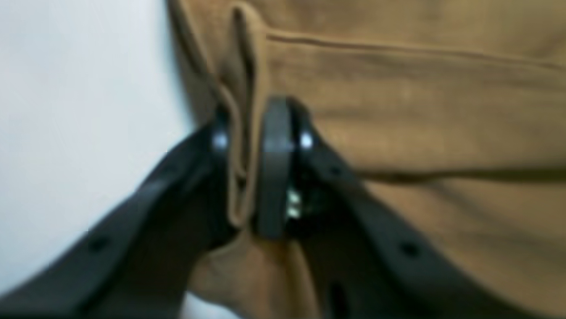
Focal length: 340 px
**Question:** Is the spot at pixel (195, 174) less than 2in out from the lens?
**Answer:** no

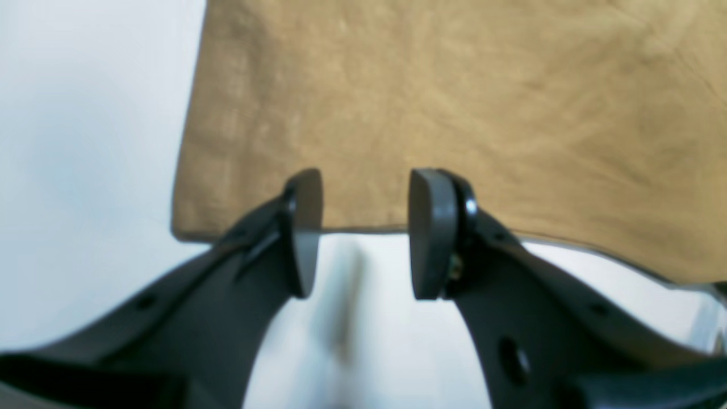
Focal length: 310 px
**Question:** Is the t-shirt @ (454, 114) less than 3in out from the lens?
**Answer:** no

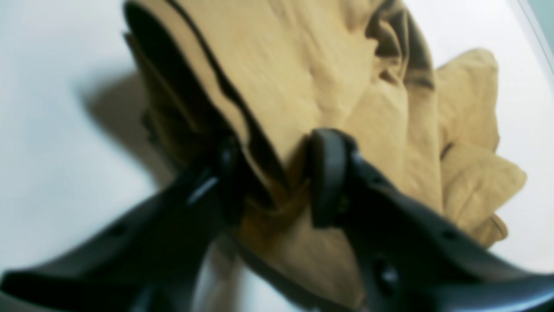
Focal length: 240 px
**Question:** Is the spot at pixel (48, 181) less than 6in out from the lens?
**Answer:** yes

